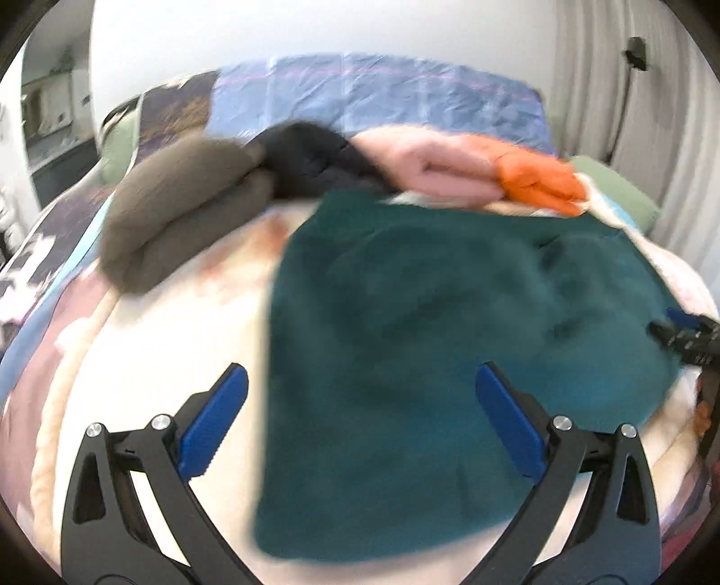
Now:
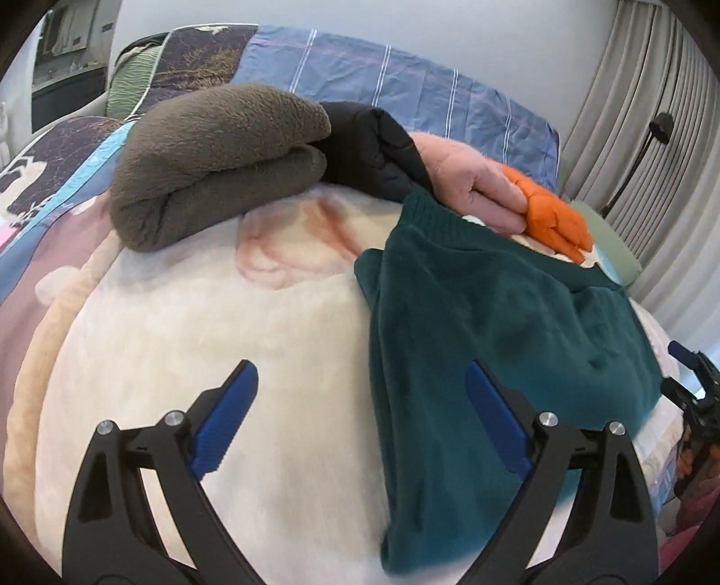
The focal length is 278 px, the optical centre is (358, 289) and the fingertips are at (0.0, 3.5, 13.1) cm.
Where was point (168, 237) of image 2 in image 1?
[151, 279]
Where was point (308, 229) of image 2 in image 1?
[256, 248]
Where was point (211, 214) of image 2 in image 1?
[179, 254]
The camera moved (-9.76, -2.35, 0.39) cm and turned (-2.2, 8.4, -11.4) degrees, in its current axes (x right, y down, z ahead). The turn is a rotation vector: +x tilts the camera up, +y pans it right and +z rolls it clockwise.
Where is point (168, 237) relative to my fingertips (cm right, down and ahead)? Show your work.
In image 1: (151, 279)
Lens distortion: too large to triangulate
Depth by eye ~ 23.3 cm
Right of the camera ~ -19.4 cm
Down from the camera ~ -5.4 cm
From the fingertips = (right, down, depth) - fingertips = (-19.4, -5.4, 23.3) - (0.0, 3.5, 13.1) = (-19.4, -8.9, 10.2) cm
Between the fingers? no
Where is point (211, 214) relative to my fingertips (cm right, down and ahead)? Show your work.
In image 1: (179, 254)
Lens distortion: too large to triangulate
Depth by eye ~ 25.5 cm
Right of the camera ~ -15.5 cm
Down from the camera ~ -7.9 cm
From the fingertips = (right, down, depth) - fingertips = (-15.5, -7.9, 25.5) - (0.0, 3.5, 13.1) = (-15.5, -11.4, 12.4) cm
Between the fingers? no
